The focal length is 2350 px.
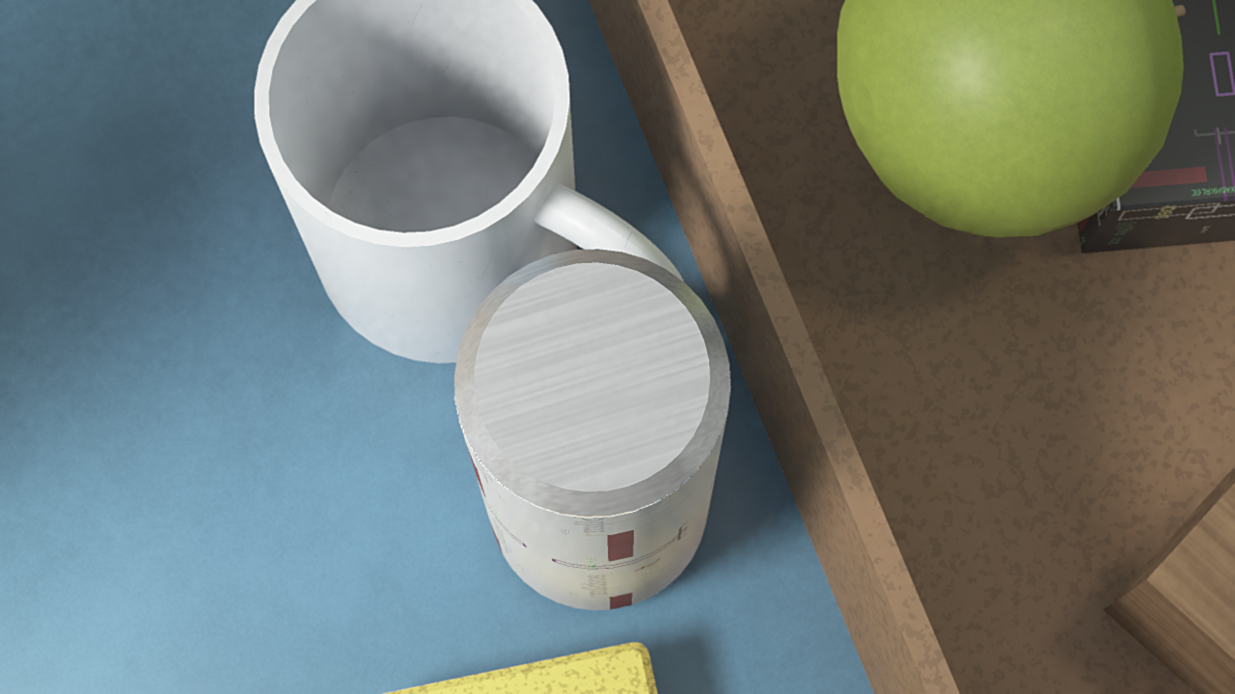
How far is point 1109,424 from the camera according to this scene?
57.8cm

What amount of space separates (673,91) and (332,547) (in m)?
0.143

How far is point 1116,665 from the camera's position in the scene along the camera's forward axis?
563 millimetres

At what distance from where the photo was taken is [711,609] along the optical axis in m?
0.570

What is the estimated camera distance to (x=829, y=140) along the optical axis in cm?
59.7

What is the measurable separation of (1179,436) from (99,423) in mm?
267

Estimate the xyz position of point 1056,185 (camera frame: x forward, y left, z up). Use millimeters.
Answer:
(507, -95, 35)

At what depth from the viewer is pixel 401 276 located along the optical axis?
0.511 metres

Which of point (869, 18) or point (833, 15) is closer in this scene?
point (869, 18)

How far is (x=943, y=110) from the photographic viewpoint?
0.501 meters

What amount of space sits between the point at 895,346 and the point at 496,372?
16.5cm

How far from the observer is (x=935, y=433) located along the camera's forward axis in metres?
0.577

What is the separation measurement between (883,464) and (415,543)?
0.116 meters

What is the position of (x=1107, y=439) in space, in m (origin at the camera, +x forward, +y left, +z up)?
(0.577, -0.120, -0.023)

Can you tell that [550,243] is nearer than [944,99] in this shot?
No

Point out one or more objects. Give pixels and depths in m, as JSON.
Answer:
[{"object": "mug", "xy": [425, 158], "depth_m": 0.594}]

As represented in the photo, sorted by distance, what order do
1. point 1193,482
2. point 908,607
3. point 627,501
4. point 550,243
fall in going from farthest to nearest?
point 1193,482 > point 550,243 > point 908,607 > point 627,501

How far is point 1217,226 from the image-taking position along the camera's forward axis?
57.4cm
